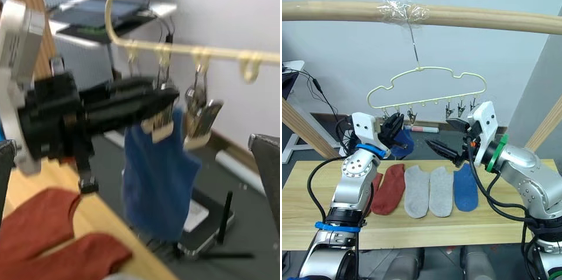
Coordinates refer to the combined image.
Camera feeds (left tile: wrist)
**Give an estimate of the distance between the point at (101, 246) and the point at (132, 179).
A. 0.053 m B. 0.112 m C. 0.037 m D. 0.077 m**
B

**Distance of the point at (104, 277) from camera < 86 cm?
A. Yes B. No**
A

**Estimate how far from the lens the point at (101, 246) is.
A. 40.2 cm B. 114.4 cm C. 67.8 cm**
A

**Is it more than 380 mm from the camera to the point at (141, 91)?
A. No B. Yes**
A

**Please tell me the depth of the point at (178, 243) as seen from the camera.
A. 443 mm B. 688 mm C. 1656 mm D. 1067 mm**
D

